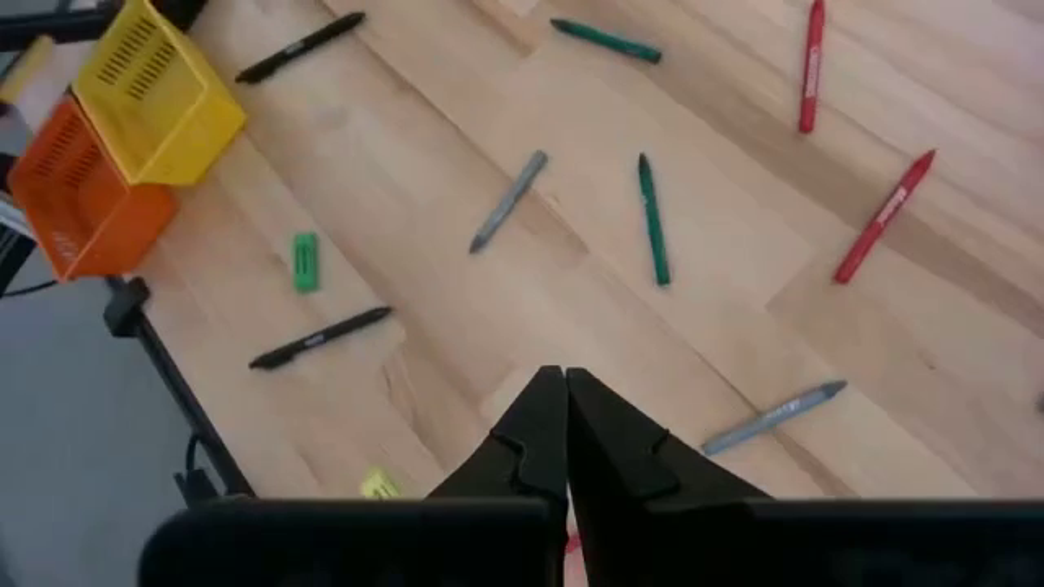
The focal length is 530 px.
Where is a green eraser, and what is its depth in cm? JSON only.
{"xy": [305, 242], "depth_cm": 44.6}
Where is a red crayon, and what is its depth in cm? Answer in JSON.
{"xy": [919, 170], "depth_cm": 29.5}
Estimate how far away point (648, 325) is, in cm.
34.1
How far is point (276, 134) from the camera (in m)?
0.47
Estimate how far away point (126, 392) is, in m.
1.68
